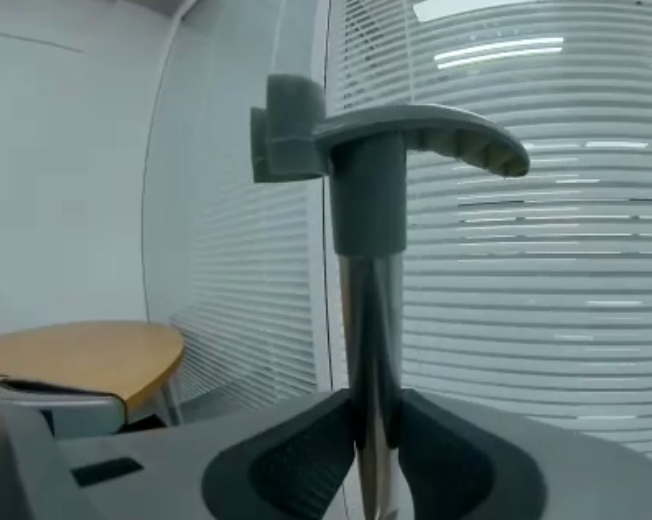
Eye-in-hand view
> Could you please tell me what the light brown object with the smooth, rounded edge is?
It is a table with a wood-coloured top.
> How far is the point near 395,142 from where the picture was taken? Tell me briefly.
Roughly 66 millimetres.
> For this image, determine the depth of the shiny pole near 371,321. Tell me briefly.
78 millimetres or so.
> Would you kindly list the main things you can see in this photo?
Metal pole, grey fitting, dark pads, table, blinds, glass panels, wall
> Could you estimate how far the spot at pixel 473,346 is from the camera? Tell me briefly.
290 millimetres, roughly.
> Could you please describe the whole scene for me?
A shiny metal pole with a grey, curved fitting on top stands in the foreground, with dark pads around its lower part. Behind it are glass panels and horizontal window blinds. A wooden-topped table stands off to the left beside a pale wall.
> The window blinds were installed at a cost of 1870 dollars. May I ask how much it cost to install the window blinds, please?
1870 dollars
